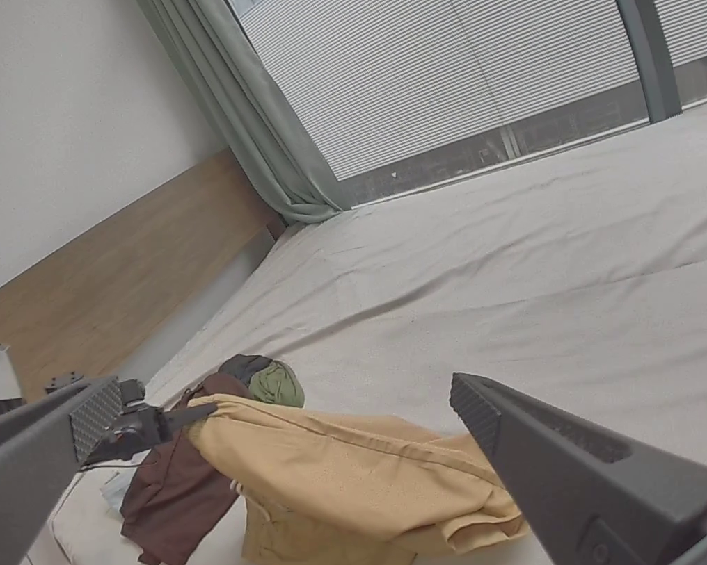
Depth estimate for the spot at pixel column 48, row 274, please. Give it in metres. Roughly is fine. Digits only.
0.81

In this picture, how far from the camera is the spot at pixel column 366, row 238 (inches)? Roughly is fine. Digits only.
49

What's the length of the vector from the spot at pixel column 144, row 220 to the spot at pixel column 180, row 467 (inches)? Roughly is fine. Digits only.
33

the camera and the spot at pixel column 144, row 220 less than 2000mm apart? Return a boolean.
true

